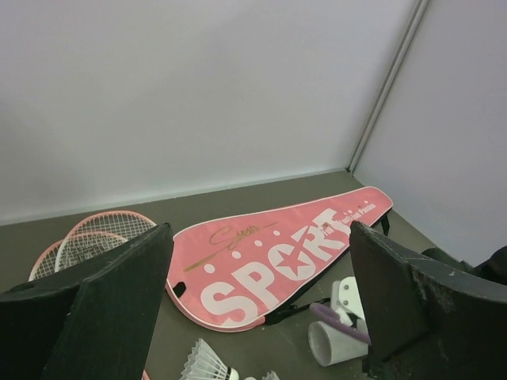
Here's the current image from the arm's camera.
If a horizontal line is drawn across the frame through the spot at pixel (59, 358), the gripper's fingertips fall above it.
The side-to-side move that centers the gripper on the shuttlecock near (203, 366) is 0.075 metres left.
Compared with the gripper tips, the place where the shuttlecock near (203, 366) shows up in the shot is lower.
